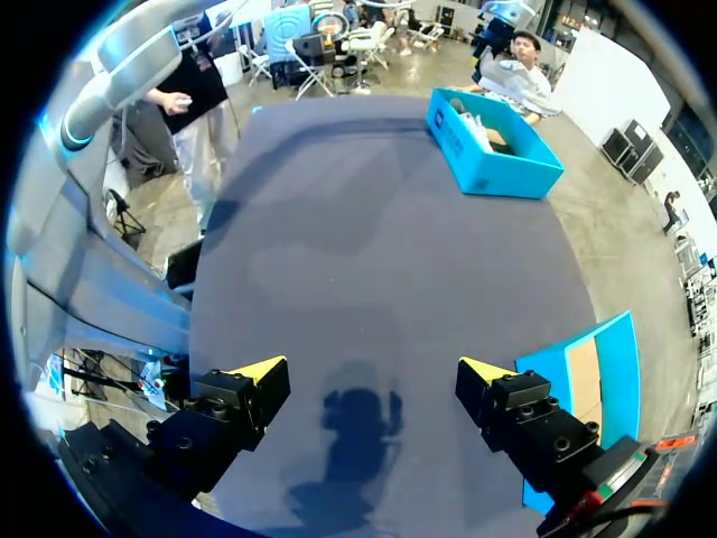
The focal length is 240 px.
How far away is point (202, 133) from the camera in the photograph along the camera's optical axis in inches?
30.42

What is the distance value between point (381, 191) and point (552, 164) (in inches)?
20.15

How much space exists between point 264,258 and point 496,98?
182.6 cm

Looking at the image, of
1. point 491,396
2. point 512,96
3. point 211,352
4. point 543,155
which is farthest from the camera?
point 543,155

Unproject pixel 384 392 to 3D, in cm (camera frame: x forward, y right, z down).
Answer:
(35.9, 1.8, 19.5)

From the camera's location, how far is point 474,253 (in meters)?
0.474

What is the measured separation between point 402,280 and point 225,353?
367 millimetres

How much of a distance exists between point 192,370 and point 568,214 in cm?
275.1

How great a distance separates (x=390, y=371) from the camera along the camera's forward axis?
0.374m

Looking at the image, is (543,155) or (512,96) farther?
(543,155)

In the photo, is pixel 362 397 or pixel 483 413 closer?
pixel 483 413

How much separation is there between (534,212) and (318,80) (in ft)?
9.478

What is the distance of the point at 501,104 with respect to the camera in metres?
0.583

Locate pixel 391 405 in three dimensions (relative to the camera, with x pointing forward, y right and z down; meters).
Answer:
(0.350, 0.029, 0.216)

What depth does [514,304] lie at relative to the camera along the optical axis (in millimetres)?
433

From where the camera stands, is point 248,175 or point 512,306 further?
point 248,175

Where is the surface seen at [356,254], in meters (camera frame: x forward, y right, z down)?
(0.457, -0.033, -0.040)

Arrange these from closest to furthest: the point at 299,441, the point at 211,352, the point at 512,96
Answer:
1. the point at 299,441
2. the point at 211,352
3. the point at 512,96

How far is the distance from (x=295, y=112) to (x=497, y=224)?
30.61 inches

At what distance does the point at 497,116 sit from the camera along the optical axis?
0.627m

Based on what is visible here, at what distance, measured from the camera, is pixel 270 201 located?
1.650ft

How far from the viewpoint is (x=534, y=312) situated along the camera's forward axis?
1.402 feet

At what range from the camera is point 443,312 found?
16.54 inches
